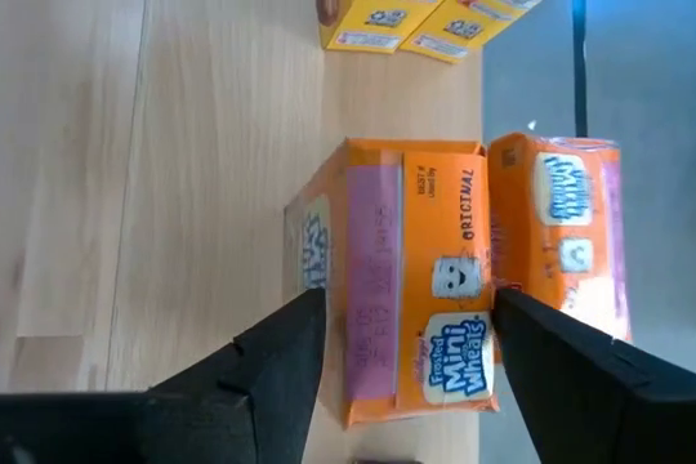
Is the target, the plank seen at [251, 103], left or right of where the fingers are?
left

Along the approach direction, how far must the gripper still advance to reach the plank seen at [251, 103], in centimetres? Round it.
12 cm

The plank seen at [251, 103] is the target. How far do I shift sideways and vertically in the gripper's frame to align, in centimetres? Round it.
left: 7 cm, up: 4 cm

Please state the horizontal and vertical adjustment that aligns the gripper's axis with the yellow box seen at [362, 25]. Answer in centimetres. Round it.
left: 2 cm, up: 8 cm

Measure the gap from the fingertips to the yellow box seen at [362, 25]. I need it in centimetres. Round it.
16 cm

